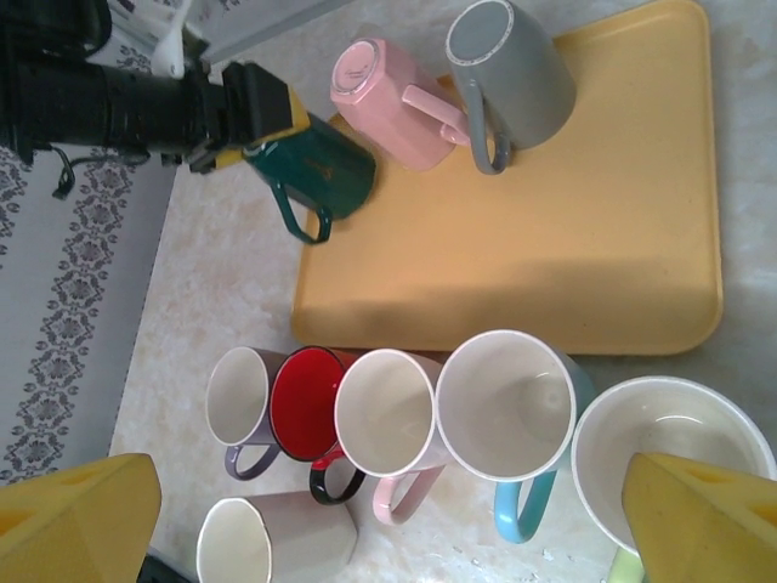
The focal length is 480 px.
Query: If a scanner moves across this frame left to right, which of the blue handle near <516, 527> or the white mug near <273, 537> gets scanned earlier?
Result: the white mug
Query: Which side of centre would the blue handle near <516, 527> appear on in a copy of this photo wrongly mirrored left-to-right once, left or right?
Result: left
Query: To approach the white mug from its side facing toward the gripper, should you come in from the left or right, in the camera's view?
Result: right
